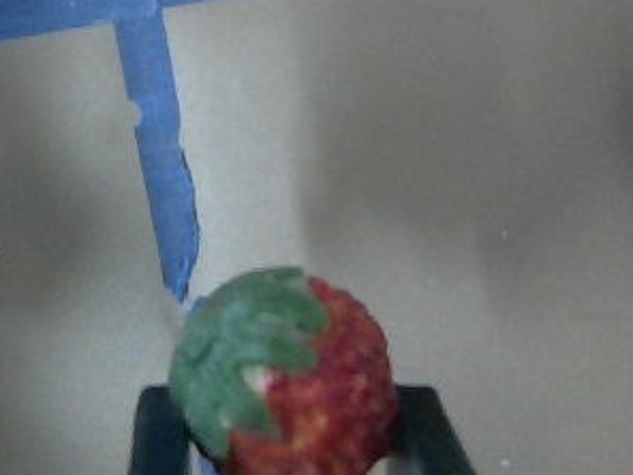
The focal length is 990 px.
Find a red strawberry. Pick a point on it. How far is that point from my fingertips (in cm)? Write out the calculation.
Where the fingertips would meet: pixel (287, 449), depth ≈ 16.0 cm
Red strawberry: pixel (283, 388), depth ≈ 13.4 cm
Ahead = object depth - fingertip depth = 13.4 - 16.0 = -2.6 cm
Right of the fingertips ≈ -0.3 cm
Down from the fingertips ≈ -1.8 cm
Straight-line distance = √(ahead² + right² + down²) = √((-2.6)² + (-0.3)² + (-1.8)²) = 3.2 cm
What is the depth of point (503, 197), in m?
0.18
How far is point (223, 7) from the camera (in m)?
0.19
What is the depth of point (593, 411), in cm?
18.9
